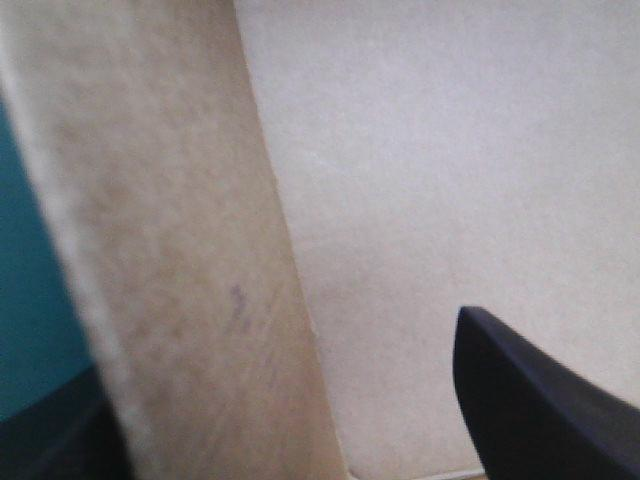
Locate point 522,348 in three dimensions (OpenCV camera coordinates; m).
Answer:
(0.039, 0.026, 0.095)

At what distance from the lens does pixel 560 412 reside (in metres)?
0.07

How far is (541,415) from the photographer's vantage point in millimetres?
79

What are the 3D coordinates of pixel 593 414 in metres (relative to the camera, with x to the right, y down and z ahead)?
(0.041, 0.029, 0.074)

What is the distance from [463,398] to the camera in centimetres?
11.3

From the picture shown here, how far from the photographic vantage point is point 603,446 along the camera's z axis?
0.06m

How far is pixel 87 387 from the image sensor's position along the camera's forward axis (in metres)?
0.08

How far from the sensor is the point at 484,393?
0.332 feet

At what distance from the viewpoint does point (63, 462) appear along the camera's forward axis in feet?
0.21

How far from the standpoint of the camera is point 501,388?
0.09 m

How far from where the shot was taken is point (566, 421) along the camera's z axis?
72 mm
